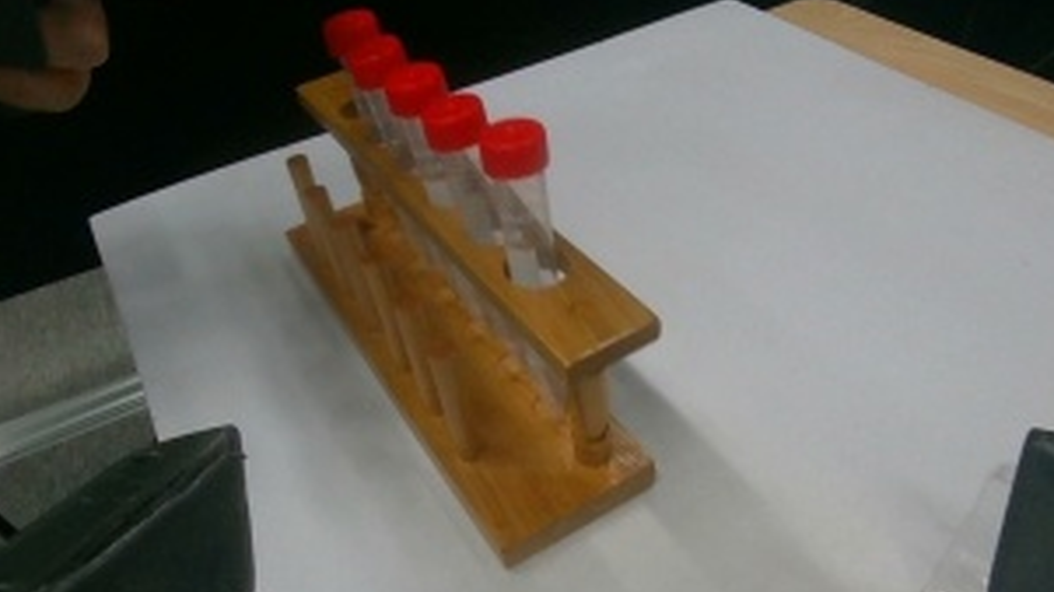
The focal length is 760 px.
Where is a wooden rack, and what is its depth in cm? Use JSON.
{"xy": [488, 352], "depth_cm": 33.3}
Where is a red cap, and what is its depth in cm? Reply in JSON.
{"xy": [512, 141], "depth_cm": 22.2}
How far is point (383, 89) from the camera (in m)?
0.279
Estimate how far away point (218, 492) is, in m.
0.077
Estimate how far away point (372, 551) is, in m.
0.287
